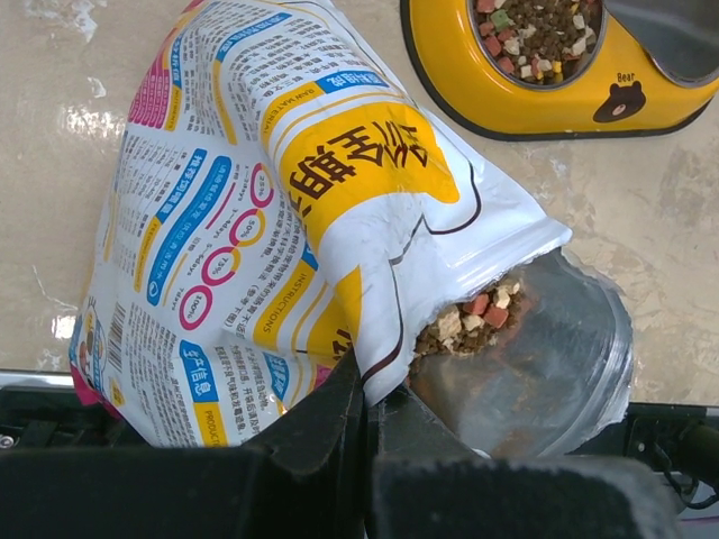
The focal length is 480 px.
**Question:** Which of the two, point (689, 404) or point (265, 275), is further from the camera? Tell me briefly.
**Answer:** Farther: point (689, 404)

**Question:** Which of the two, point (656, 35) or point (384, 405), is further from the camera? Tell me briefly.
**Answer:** Farther: point (656, 35)

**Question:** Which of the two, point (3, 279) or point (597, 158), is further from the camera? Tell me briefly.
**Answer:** Farther: point (597, 158)

